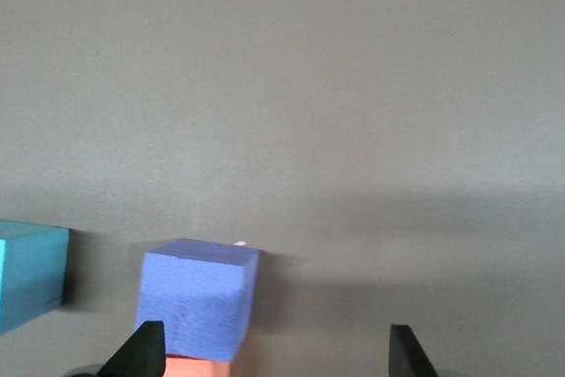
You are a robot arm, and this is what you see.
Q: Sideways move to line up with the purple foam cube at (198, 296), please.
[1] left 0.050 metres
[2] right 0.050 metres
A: 1
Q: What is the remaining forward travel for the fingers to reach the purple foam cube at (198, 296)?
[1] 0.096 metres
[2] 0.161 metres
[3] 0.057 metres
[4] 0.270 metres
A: 3
